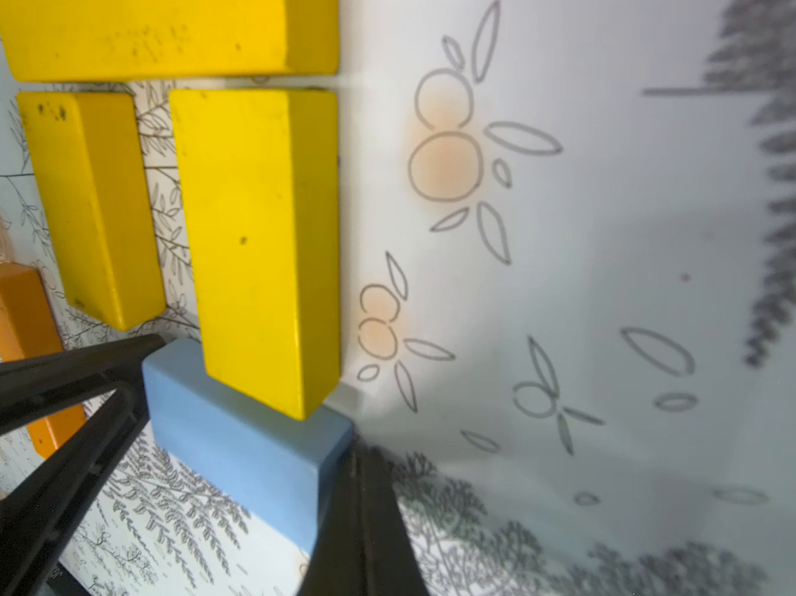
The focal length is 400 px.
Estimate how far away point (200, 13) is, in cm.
6.6
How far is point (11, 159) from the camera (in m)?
0.149
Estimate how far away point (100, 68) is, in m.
0.083
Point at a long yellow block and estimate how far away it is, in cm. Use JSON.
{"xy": [81, 130], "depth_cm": 9.4}
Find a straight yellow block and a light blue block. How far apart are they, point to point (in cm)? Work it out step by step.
Straight yellow block: at (257, 140), depth ≈ 6.7 cm
Light blue block: at (269, 457), depth ≈ 8.8 cm
Difference in the image plane ≈ 6.1 cm
Depth difference = 8.8 - 6.7 = 2.1 cm
Total distance = sqrt(difference in the image plane^2 + depth difference^2) = sqrt(6.1^2 + 2.1^2) = 6.5 cm
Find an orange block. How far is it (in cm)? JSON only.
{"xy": [7, 284], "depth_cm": 15.5}
